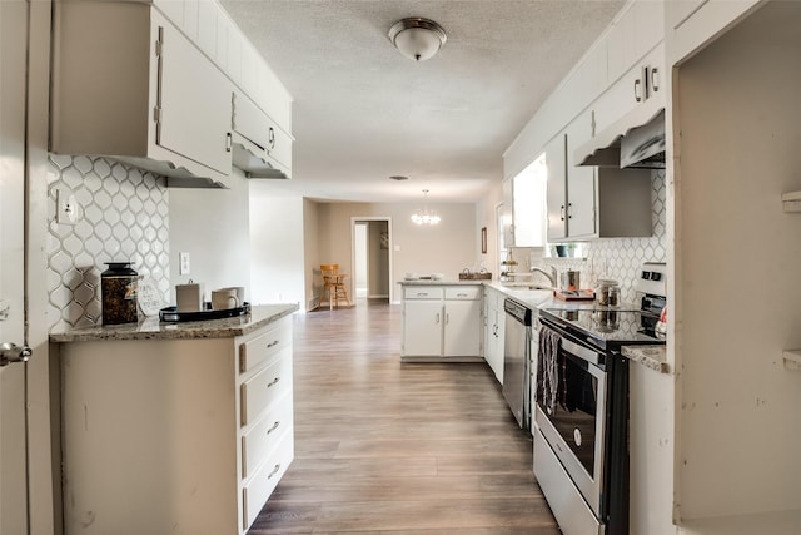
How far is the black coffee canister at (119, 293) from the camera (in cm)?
146.4
